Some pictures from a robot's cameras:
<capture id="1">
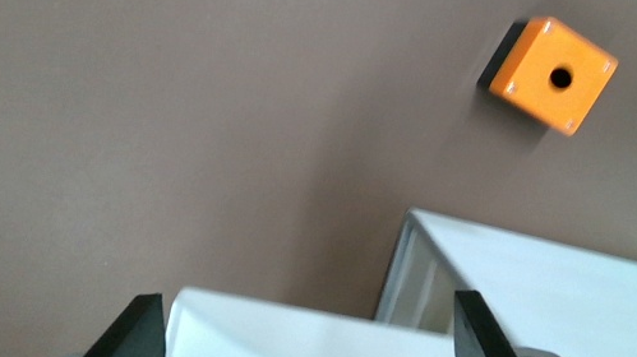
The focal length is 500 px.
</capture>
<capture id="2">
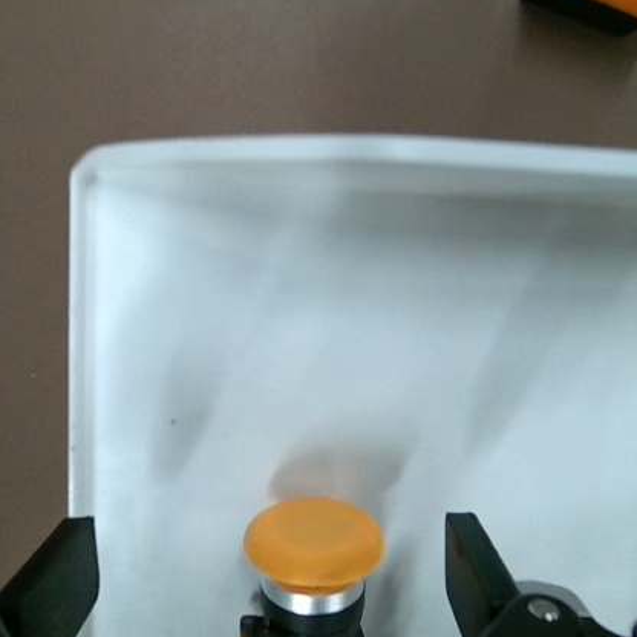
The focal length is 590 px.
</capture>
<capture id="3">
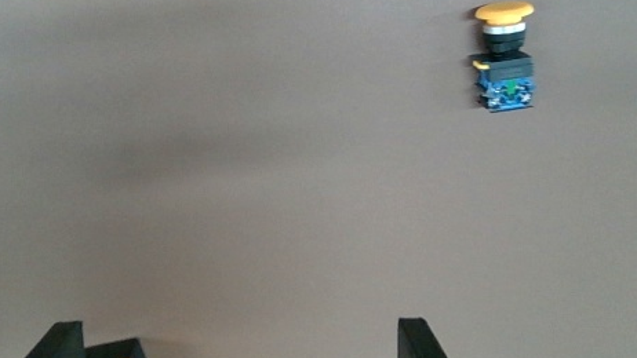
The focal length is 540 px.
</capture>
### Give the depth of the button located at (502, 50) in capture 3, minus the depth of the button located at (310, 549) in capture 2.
0.237 meters

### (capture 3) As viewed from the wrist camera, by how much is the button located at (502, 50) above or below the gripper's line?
0.096 meters up

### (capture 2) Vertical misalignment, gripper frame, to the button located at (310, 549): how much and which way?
0.002 meters down

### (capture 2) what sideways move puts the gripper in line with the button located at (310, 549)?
0.011 meters to the right

